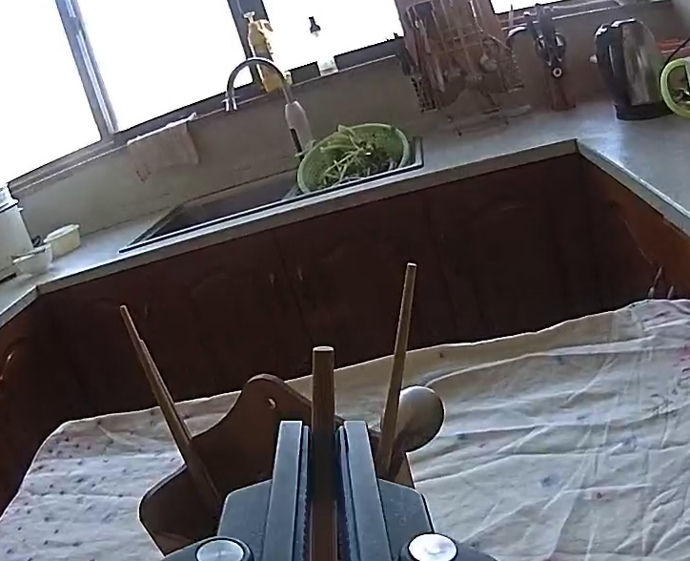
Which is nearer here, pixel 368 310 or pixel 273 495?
pixel 273 495

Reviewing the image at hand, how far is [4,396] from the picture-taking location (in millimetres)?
1272

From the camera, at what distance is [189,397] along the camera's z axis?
5.064 feet

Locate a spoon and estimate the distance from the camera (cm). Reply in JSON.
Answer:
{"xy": [420, 409], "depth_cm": 29.9}

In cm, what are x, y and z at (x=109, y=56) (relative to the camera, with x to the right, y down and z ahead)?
(-87.8, -84.5, 197.0)

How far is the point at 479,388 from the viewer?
55.2cm

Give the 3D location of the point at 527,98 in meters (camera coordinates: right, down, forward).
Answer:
(0.514, -0.506, 1.537)

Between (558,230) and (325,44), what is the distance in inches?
39.99

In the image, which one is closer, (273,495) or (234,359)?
(273,495)

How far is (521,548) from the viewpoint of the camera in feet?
1.208

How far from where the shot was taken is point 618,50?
1.138 metres

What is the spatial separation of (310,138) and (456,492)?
137.2 centimetres

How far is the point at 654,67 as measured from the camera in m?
1.135

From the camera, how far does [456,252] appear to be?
51.40 inches

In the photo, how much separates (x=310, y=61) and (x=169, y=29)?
0.559 m

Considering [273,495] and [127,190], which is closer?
[273,495]

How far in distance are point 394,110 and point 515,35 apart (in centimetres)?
43.6

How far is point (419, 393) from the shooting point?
0.304 m
